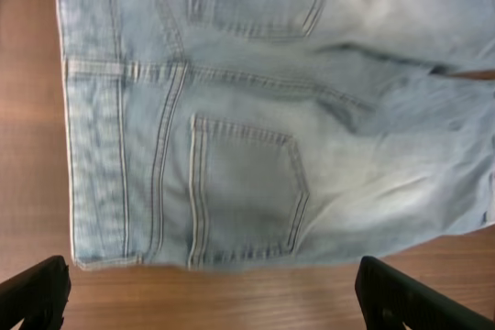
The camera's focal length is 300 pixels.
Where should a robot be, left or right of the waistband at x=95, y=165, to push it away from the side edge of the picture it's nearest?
left
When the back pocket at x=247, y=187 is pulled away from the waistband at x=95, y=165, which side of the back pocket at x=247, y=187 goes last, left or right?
left
